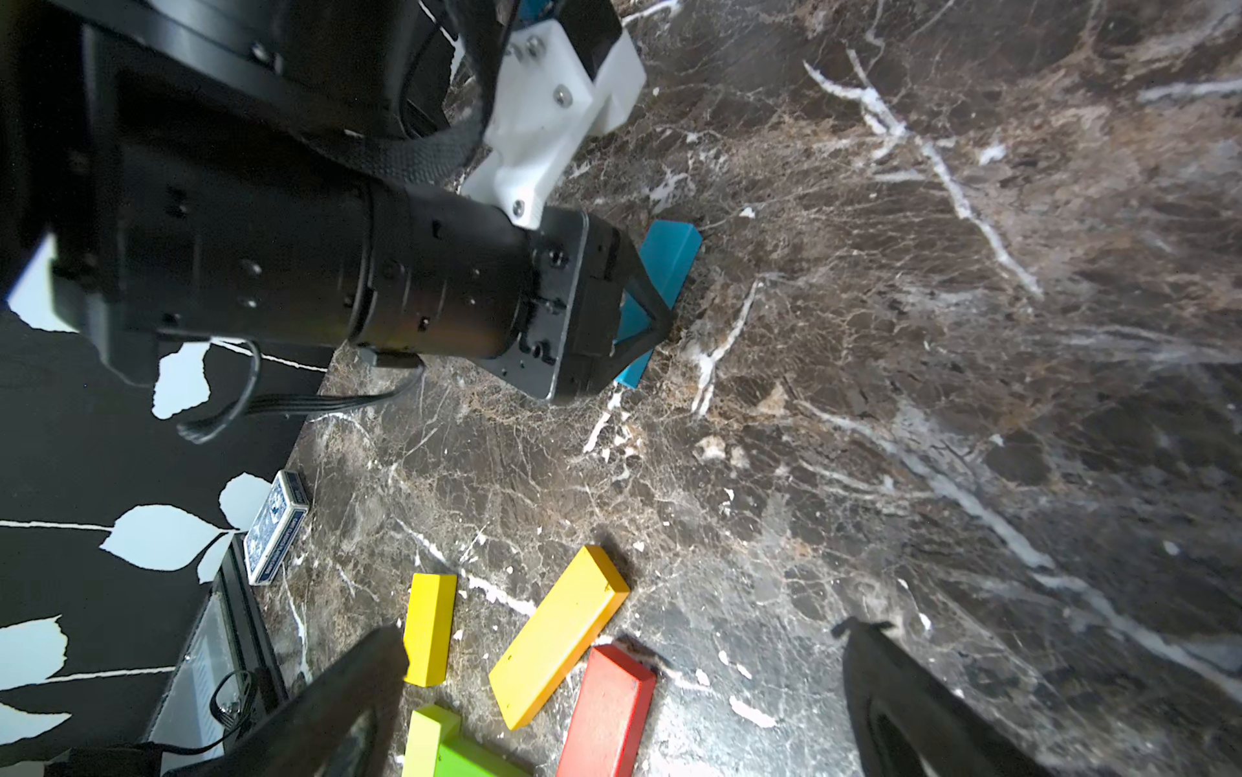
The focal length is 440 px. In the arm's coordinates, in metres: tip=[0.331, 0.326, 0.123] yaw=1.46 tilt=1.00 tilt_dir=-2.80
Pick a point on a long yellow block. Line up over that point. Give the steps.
Long yellow block: at (571, 616)
Spot straight below the gripper: (769, 625)
Offset right in the image: about -0.093 m
Offset up in the image: about 0.001 m
Image right, in the arm's axes = (cos(yaw), sin(yaw)) = (cos(1.46), sin(1.46)) = (0.111, 0.994)
Image up, in the arm's axes = (-sin(yaw), cos(yaw)) = (-0.994, 0.111)
Move = offset right * image right + offset up * image up = -0.093 * (0.111, 0.994) + 0.001 * (-0.994, 0.111) = (-0.011, -0.092) m
Goal = tip + move = (0.331, 0.326) + (-0.011, -0.092) = (0.320, 0.234) m
Distance to move = sqrt((-0.011)^2 + (-0.092)^2) = 0.093 m
Lined up before the move (within 0.02 m)? 0.093 >= 0.02, so no
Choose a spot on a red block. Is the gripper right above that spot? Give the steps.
Red block: at (618, 684)
Spot straight below the gripper: (769, 625)
Offset right in the image: about -0.065 m
Offset up in the image: about -0.023 m
Image right, in the arm's axes = (cos(yaw), sin(yaw)) = (cos(1.46), sin(1.46)) = (0.111, 0.994)
Image up, in the arm's axes = (-sin(yaw), cos(yaw)) = (-0.994, 0.111)
Move = offset right * image right + offset up * image up = -0.065 * (0.111, 0.994) + (-0.023) * (-0.994, 0.111) = (0.016, -0.067) m
Goal = tip + move = (0.331, 0.326) + (0.016, -0.067) = (0.347, 0.259) m
Distance to move = sqrt(0.016^2 + (-0.067)^2) = 0.069 m
Lined up (within 0.02 m)? 0.069 >= 0.02, so no
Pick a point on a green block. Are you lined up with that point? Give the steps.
Green block: at (433, 724)
Spot straight below the gripper: (769, 625)
Offset right in the image: about -0.195 m
Offset up in the image: about -0.055 m
Image right, in the arm's axes = (cos(yaw), sin(yaw)) = (cos(1.46), sin(1.46)) = (0.111, 0.994)
Image up, in the arm's axes = (-sin(yaw), cos(yaw)) = (-0.994, 0.111)
Move = offset right * image right + offset up * image up = -0.195 * (0.111, 0.994) + (-0.055) * (-0.994, 0.111) = (0.033, -0.200) m
Goal = tip + move = (0.331, 0.326) + (0.033, -0.200) = (0.364, 0.126) m
Distance to move = sqrt(0.033^2 + (-0.200)^2) = 0.203 m
Lined up (within 0.02 m)? 0.203 >= 0.02, so no
